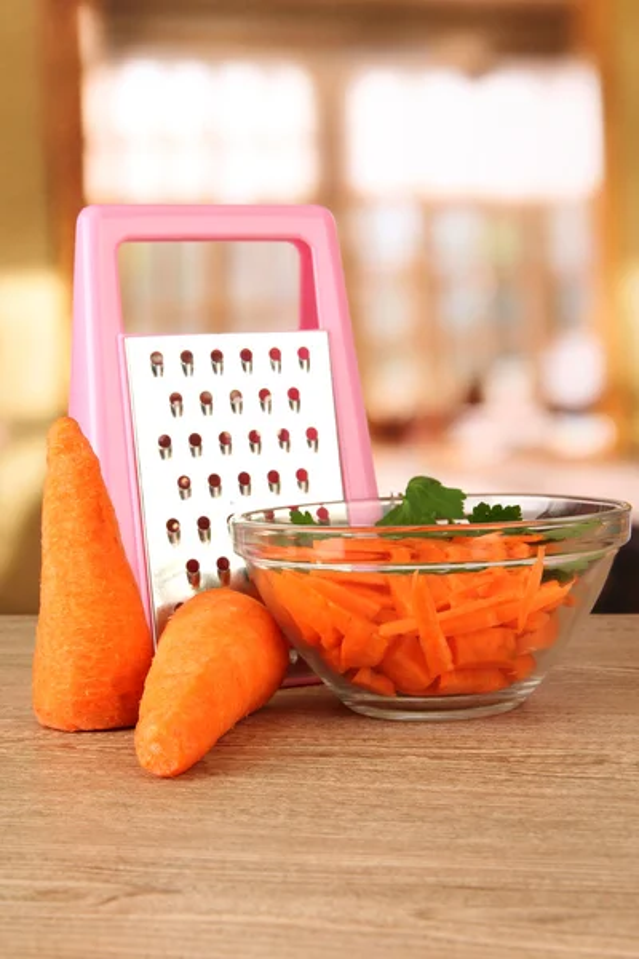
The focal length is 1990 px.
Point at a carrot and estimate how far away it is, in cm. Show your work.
Position in the image: (87, 600)
Edge pixels: (67, 417), (96, 728)
Size in the image = sqrt((96 - 67)^2 + (728 - 417)^2) = 312 px
True size: about 12.3 cm
Distance = focal length * true size / size in the image = 1990 * 12.3 / 312 = 78.5 cm
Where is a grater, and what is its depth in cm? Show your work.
Position in the image: (213, 398)
Edge pixels: (219, 206), (289, 683)
Size in the image = sqrt((289 - 219)^2 + (683 - 206)^2) = 482 px
True size: about 21.9 cm
Distance = focal length * true size / size in the image = 1990 * 21.9 / 482 = 90.4 cm
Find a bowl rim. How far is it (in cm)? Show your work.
Position in the image: (430, 528)
Edge pixels: (229, 521), (631, 509)
Size in the image = sqrt((631 - 229)^2 + (521 - 509)^2) = 402 px
True size: about 16.3 cm
Distance = focal length * true size / size in the image = 1990 * 16.3 / 402 = 80.7 cm
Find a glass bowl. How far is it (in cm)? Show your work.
Position in the image: (432, 596)
Edge pixels: (265, 603), (598, 593)
Size in the image = sqrt((598 - 265)^2 + (603 - 593)^2) = 333 px
True size: about 12.9 cm
Distance = focal length * true size / size in the image = 1990 * 12.9 / 333 = 77.1 cm
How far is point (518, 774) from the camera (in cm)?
70.9
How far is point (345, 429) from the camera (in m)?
0.938
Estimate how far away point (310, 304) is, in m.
0.977
